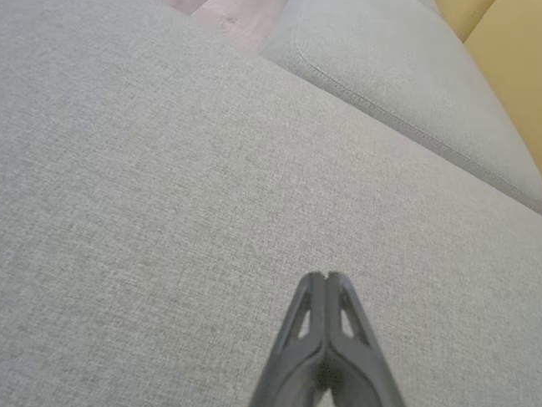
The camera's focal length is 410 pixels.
> Between the spot at pixel x=328, y=221 and the spot at pixel x=134, y=312, which is at greater depth?
the spot at pixel x=328, y=221
> depth from camera for the spot at pixel x=483, y=278
292 mm
> Camera distance of the spot at pixel x=480, y=397?
213 mm
> What distance separates the spot at pixel x=159, y=278 from the camera?
193 mm
> How far is the spot at pixel x=312, y=363 from where the picture was taken?
72 mm
